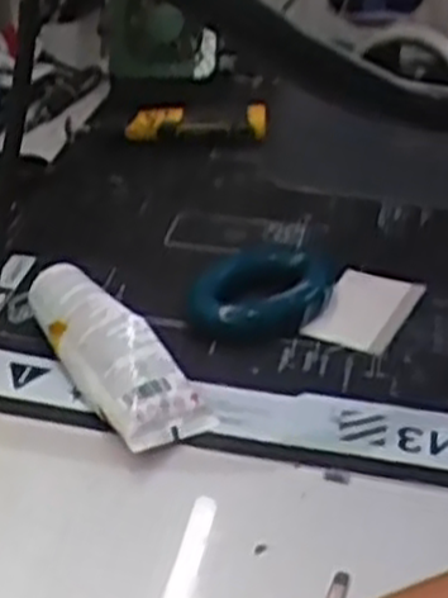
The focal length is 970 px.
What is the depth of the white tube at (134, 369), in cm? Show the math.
Opposite edges: (48, 267), (176, 441)
Actual size ≈ 11.9 cm
Size in pixels = √((176 - 48)² + (441 - 267)²) = 216 px
Distance = focal length × actual size / size in pixels = 970 × 11.9 / 216 = 53.4 cm
